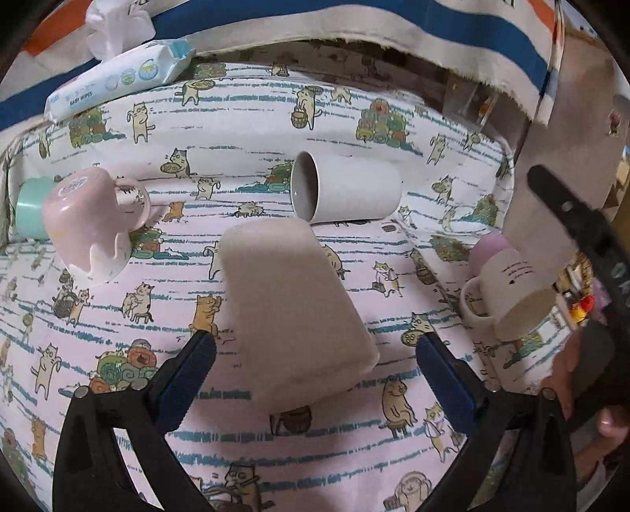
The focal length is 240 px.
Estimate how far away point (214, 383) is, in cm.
13.6
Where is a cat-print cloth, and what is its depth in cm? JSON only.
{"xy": [393, 117], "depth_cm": 25.8}
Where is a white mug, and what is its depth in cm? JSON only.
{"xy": [508, 291], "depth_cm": 17.1}
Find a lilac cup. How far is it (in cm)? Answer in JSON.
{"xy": [491, 245], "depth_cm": 22.0}
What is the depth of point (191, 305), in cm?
17.6
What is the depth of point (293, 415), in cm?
13.1
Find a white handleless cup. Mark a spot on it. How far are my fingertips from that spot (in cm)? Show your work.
Where the fingertips would meet: pixel (313, 326), depth ≈ 13.1 cm
White handleless cup: pixel (347, 193), depth ≈ 23.3 cm
Ahead = object depth - fingertip depth = 23.3 - 13.1 = 10.2 cm
Right of the fingertips ≈ 3.4 cm
Down from the fingertips ≈ -10.4 cm
Straight-line distance = √(ahead² + right² + down²) = √(10.2² + 3.4² + (-10.4)²) = 15.0 cm
